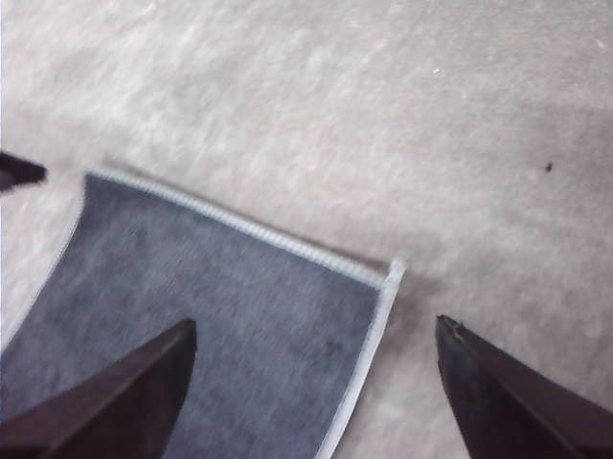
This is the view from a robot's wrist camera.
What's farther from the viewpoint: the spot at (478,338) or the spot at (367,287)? The spot at (367,287).
